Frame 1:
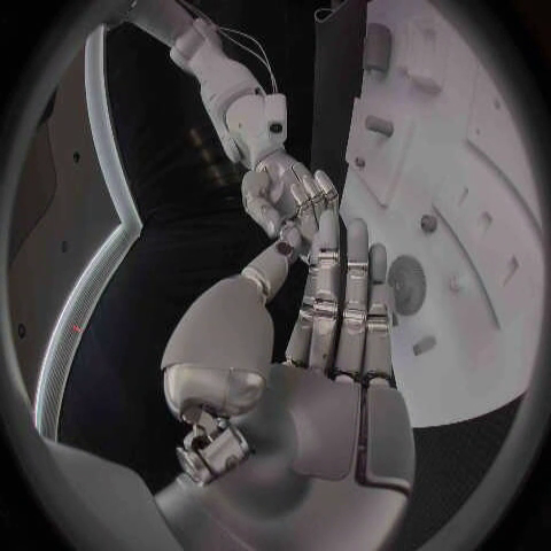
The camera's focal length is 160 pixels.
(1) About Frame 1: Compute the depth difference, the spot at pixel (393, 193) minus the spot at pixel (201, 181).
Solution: -1.029 m
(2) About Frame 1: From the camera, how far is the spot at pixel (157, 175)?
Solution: 1.097 m
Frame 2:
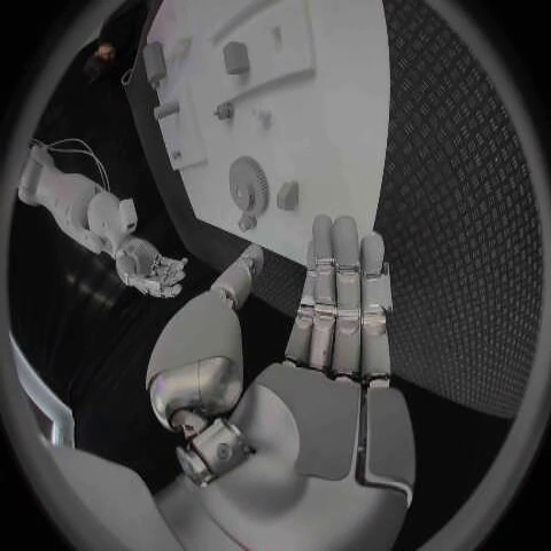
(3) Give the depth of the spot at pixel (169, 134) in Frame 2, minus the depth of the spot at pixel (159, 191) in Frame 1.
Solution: -1.020 m
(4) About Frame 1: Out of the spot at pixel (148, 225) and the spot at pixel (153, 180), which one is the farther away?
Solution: the spot at pixel (148, 225)
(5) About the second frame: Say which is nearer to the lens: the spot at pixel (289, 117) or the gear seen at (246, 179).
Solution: the spot at pixel (289, 117)
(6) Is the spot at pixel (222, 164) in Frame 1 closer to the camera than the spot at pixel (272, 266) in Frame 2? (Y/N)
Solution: N
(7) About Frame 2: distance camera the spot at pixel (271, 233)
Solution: 0.205 m
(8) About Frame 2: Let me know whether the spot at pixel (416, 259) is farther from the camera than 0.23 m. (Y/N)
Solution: N
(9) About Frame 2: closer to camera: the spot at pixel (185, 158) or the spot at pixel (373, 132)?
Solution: the spot at pixel (373, 132)
